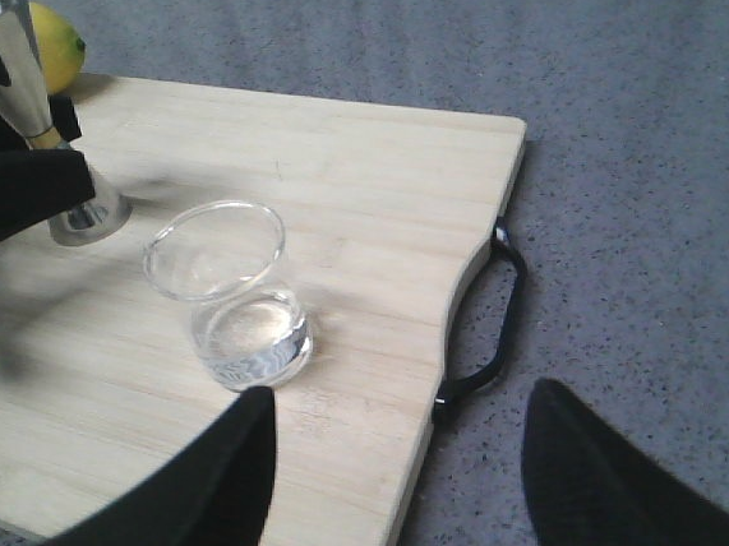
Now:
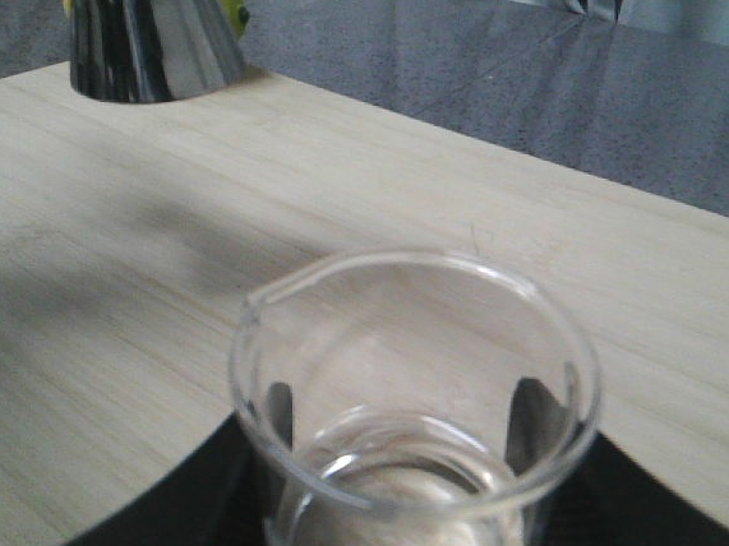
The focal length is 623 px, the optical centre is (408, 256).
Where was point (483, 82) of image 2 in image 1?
[287, 30]
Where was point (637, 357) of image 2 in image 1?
[370, 217]
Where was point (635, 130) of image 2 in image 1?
[401, 45]
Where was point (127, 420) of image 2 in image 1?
[100, 326]
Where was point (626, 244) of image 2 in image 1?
[372, 147]
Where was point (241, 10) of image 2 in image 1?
[78, 41]
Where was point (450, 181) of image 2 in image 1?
[260, 133]
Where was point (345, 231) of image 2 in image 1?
[196, 189]
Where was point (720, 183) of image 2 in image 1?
[456, 75]
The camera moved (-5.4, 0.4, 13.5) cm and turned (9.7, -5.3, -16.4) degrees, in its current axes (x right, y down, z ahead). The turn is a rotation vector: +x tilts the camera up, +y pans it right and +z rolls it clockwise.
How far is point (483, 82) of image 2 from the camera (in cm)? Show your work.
Match in image 1: (287, 30)
Lens distortion: small
Without the rotation = (287, 30) rotated by (-9.7, 5.3, 16.4) degrees = (400, 128)
Shift in x = 400 - 483 = -83 px
Pixels from centre = 400 - 408 = -8 px
Depth = (focal length × move right - pixels from centre × move ahead) / shift = (623 × (-5.4) - (-8) × 13.5) / (-83) = (-3364.2 - (-108)) / (-83) = -3256.2 / (-83) = 39.2 cm
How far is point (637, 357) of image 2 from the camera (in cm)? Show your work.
Match in image 1: (370, 217)
Lens distortion: small
Without the rotation = (370, 217) rotated by (-9.7, 5.3, 16.4) degrees = (425, 320)
Shift in x = 425 - 637 = -212 px
Pixels from centre = 425 - 408 = 17 px
Depth = (focal length × move right - pixels from centre × move ahead) / shift = (623 × (-5.4) - 17 × 13.5) / (-212) = (-3364.2 - 229.5) / (-212) = -3593.7 / (-212) = 17.0 cm
